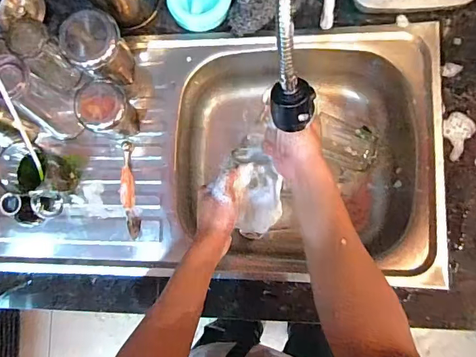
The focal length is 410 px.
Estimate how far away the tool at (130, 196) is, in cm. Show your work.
Edge pixels: (123, 142), (134, 239)
Actual size parallel to the image plane ≈ 15.8 cm
Size in pixels = sqrt((134 - 123)^2 + (239 - 142)^2) = 98 px
Distance = focal length * actual size / size in pixels = 410 * 15.8 / 98 = 66.1 cm
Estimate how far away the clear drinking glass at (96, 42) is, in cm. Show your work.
Edge pixels: (59, 48), (129, 48)
Actual size parallel to the image plane ≈ 10.7 cm
Size in pixels = 129 - 59 = 70 px
Distance = focal length * actual size / size in pixels = 410 * 10.7 / 70 = 62.7 cm
